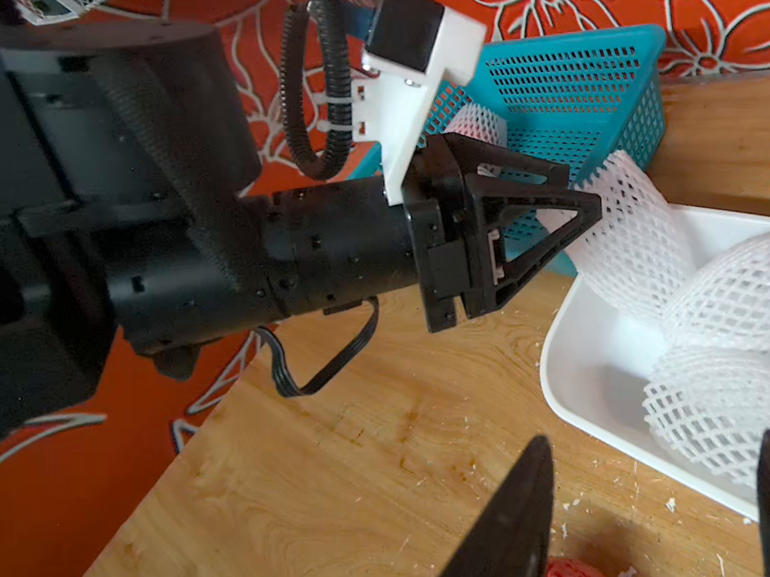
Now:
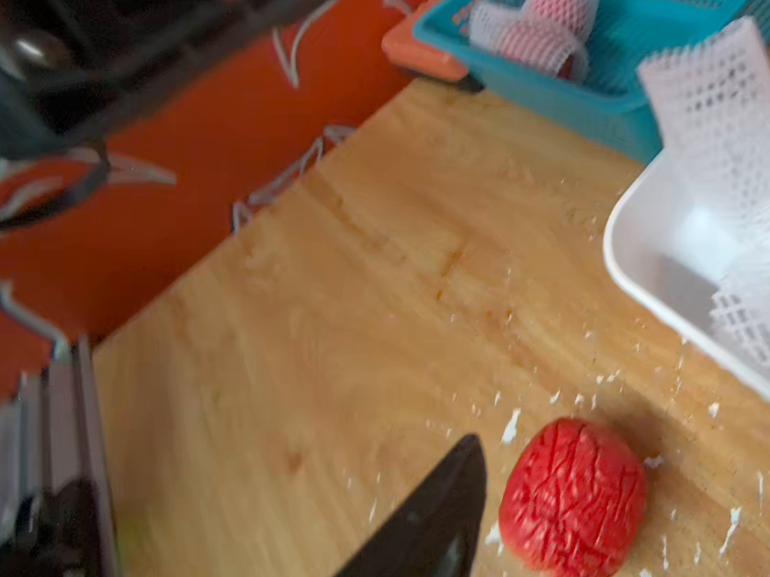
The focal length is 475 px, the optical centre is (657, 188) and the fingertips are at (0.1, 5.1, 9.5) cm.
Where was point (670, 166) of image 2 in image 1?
[588, 286]
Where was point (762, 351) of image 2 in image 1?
[689, 448]
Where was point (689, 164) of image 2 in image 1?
[602, 284]
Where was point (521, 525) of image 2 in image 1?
out of view
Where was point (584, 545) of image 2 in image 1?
out of view
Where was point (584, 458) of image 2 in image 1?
out of view
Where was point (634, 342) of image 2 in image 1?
[591, 459]
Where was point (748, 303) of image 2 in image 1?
[675, 401]
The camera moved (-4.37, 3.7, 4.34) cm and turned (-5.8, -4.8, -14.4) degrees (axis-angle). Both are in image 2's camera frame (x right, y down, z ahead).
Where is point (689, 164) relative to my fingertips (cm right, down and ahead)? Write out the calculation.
Match in image 1: (602, 284)
Lens distortion: small
Without the rotation = (602, 284) rotated by (5.8, 4.8, 14.4) degrees = (626, 223)
Disparity in x = 626 - 689 = -63 px
Pixels from centre = 626 - 657 = -31 px
Depth = (focal length * move right - pixels from centre * move ahead) / disparity = (475 * (-4.37) - (-31) * 4.34) / (-63) = (-2075.75 - (-134.54)) / (-63) = -1941.21 / (-63) = 30.8 cm
Right of the camera ≈ 2.1 cm
Down from the camera ≈ -1.4 cm
From the fingertips = (right, down, depth) - fingertips = (2.1, -1.4, 30.8) - (0.1, 5.1, 9.5) = (2.0, -6.5, 21.3) cm
Between the fingers? no
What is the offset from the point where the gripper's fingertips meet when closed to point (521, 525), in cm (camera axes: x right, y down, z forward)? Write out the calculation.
Match in image 1: out of view, so can't triangulate
Depth ≈ 22.5 cm
Right of the camera ≈ -6.4 cm
Down from the camera ≈ 15.0 cm
From the fingertips = (right, down, depth) - fingertips = (-6.4, 15.0, 22.5) - (0.1, 5.1, 9.5) = (-6.5, 9.9, 13.0) cm
Between the fingers? no
